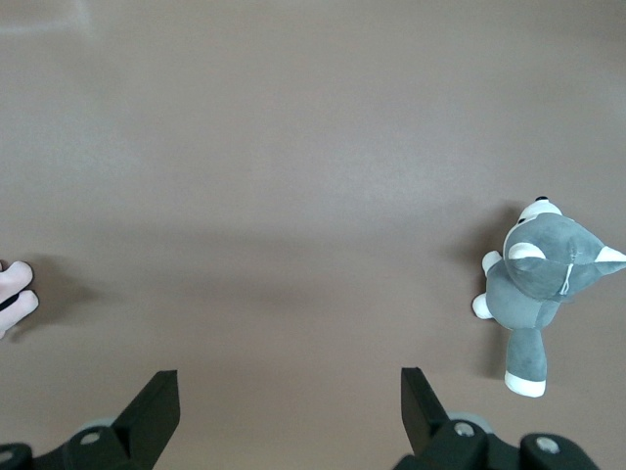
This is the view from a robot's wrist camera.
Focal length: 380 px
Prompt: what's the real distance pixel x=122, y=397 to pixel x=110, y=68
A rough figure will do. Say it as you would aloud.
Response: twenty-two inches

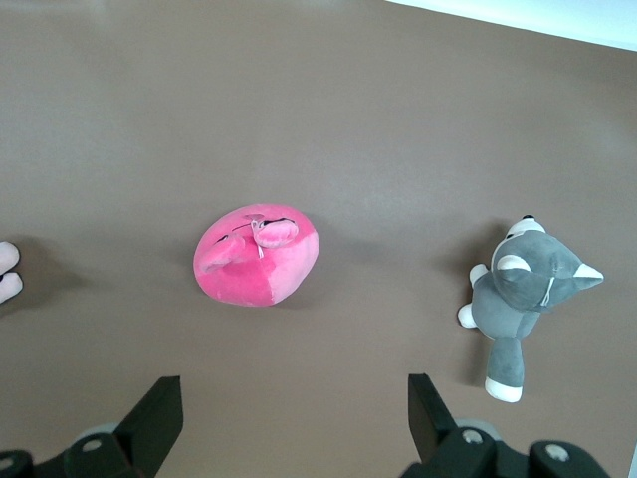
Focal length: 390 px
Prompt: what's the real distance pixel x=109, y=201 to pixel x=332, y=288
A rough figure will do. Say it as you would aloud.
Response: sixteen inches

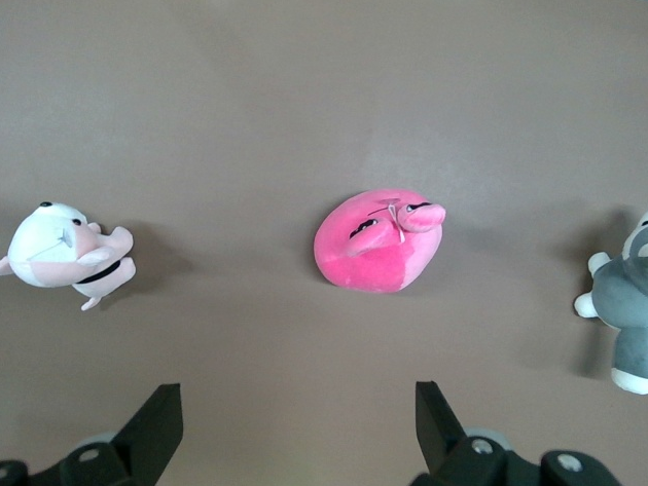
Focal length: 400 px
Prompt: what's the real distance pixel x=204, y=327 to pixel x=95, y=263
A rough figure will do. Say it as you would aloud.
Response: eight inches

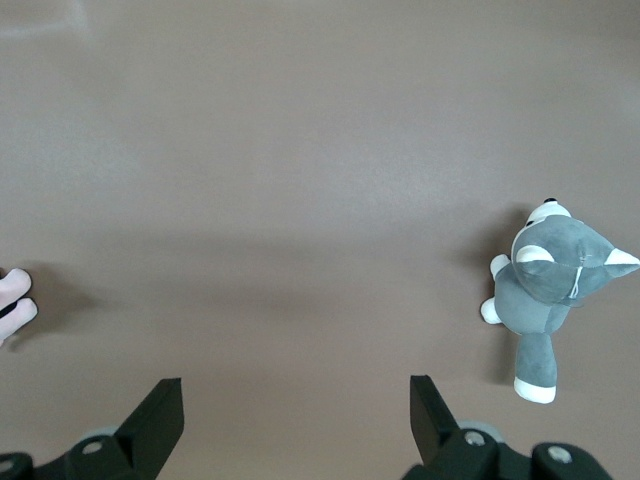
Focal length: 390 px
Prompt: what's the real distance pixel x=243, y=368 to pixel x=587, y=302
A rough figure will do. Say it as you would aloud.
Response: twenty-three inches

